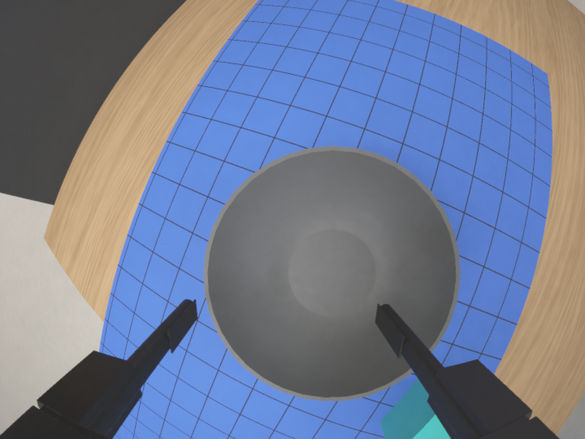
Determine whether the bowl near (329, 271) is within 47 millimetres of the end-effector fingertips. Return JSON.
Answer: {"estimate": false}
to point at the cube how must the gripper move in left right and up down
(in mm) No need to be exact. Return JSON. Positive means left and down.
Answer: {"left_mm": -87, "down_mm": 89}
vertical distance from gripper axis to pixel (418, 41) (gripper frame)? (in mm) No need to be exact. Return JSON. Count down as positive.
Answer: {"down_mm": -222}
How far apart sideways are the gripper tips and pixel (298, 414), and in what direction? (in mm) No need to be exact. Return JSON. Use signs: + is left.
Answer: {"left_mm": -9}
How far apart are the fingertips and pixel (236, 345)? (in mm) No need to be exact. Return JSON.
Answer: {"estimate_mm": 48}
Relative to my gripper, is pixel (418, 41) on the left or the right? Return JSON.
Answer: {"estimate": "right"}
